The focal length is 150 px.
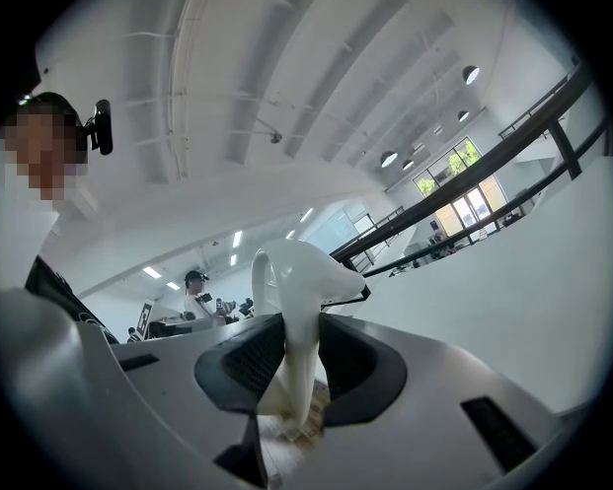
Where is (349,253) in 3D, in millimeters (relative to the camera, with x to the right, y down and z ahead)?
(314, 64, 1056)

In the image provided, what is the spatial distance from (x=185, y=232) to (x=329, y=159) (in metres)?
4.674

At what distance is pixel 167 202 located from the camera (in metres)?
1.934

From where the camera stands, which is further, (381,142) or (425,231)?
(425,231)

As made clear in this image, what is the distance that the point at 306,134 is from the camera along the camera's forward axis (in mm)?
3197

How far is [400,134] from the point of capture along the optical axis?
4430 millimetres

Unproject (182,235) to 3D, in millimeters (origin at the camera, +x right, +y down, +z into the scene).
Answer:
(-1988, -157, 1974)

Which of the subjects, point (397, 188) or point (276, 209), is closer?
point (276, 209)

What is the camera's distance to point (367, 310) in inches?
23.83

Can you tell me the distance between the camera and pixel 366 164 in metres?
5.660

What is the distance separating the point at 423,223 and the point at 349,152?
184.41 inches

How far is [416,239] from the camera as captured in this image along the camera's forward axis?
613.9cm

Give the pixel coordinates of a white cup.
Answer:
(303,281)

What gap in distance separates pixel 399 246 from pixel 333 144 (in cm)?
390.0

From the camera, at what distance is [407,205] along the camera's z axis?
6077 mm

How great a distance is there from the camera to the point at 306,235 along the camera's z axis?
6.756m

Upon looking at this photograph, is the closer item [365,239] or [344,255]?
[365,239]

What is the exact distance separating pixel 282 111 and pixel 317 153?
2042 mm
